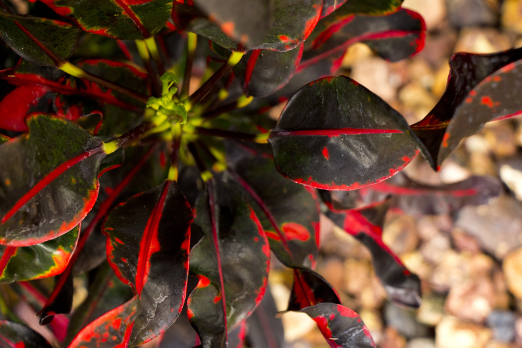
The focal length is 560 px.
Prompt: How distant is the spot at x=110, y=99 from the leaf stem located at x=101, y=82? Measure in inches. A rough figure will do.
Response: That's roughly 1 in.

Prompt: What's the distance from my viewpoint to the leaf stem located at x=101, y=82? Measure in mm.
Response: Close to 231 mm.

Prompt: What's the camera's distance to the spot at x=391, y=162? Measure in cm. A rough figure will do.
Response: Roughly 20 cm.

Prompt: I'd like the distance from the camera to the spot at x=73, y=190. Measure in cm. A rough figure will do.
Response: Estimated at 20 cm.

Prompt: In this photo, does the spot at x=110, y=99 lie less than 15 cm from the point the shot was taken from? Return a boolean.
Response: False

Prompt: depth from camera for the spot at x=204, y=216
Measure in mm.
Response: The depth is 250 mm.

